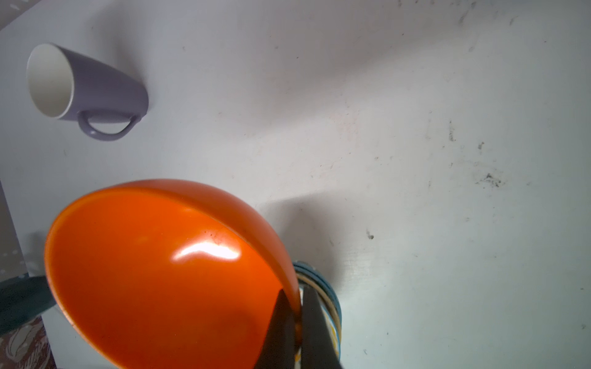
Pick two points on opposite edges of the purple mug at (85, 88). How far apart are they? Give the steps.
Real size ≈ 7.9 cm
Endpoints: (70, 121), (99, 61)
Size in the image = √((99 − 70)² + (121 − 61)²) = 67 px
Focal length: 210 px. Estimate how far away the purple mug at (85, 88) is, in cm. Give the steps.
Depth = focal length × real size ÷ size in the image = 210 × 7.9 ÷ 67 = 24.8 cm
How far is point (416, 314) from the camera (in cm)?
26.9
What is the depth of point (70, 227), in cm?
8.6
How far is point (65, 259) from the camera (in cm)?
8.9
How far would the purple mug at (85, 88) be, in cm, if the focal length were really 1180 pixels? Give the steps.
Depth = focal length × real size ÷ size in the image = 1180 × 7.9 ÷ 67 = 139.1 cm
